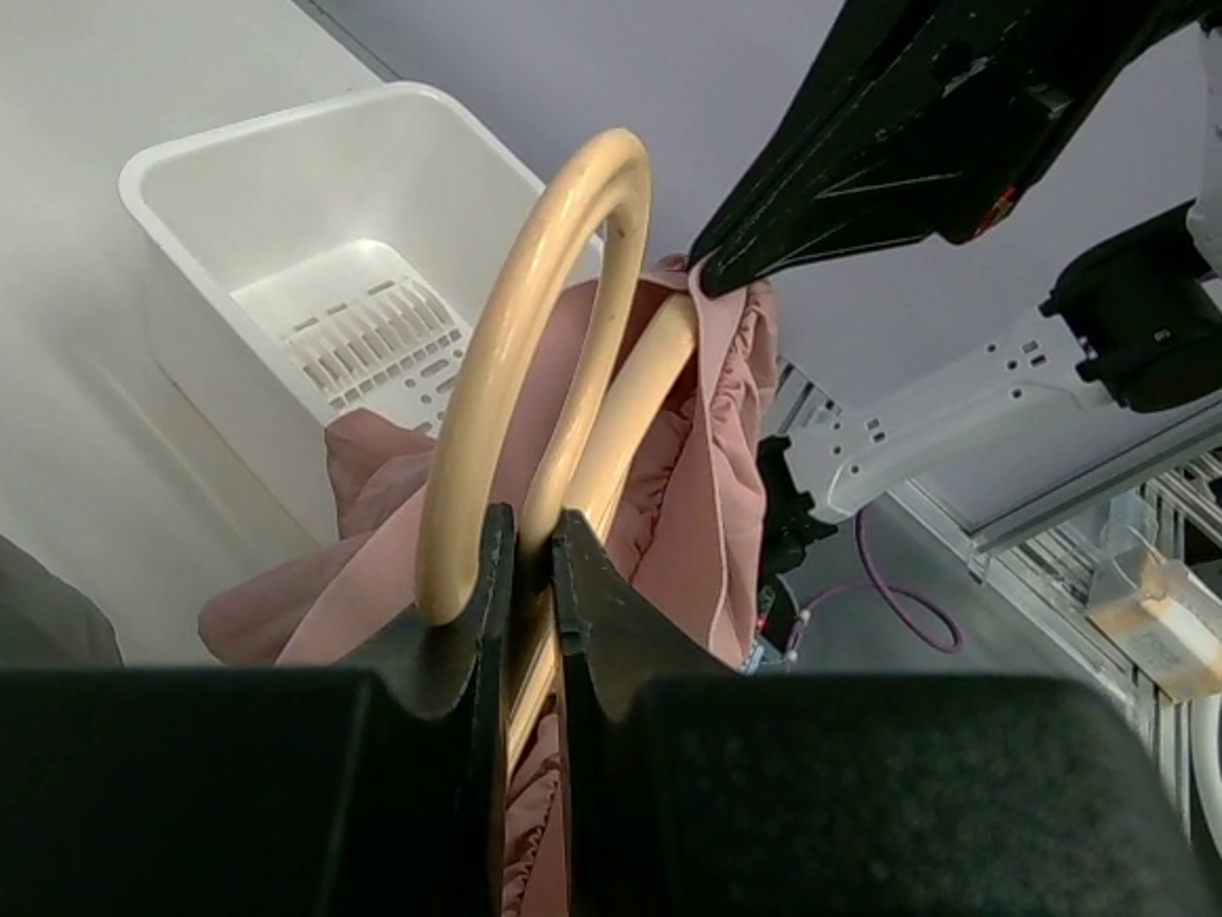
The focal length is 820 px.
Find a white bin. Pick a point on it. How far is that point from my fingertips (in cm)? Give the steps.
Where the fingertips would meet: pixel (540, 525), depth ≈ 14.9 cm
White bin: pixel (329, 237), depth ≈ 67.5 cm
Forward = object depth − fingertip depth = 67.5 − 14.9 = 52.6 cm
Right of the fingertips ≈ -18.0 cm
Down from the fingertips ≈ -16.9 cm
Total distance = √(forward² + right² + down²) = √(52.6² + (-18.0)² + (-16.9)²) = 58.1 cm
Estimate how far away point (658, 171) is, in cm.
87.6
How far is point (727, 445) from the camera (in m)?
0.222
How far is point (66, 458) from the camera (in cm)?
52.4
